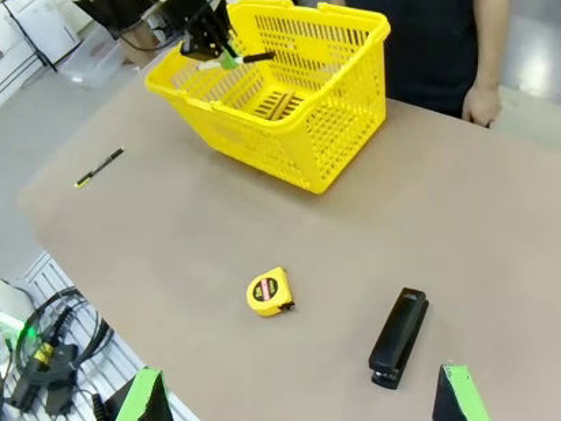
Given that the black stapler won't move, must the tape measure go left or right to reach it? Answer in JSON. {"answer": "right"}
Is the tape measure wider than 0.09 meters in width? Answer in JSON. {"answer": false}
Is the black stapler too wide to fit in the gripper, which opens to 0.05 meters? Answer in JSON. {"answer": false}
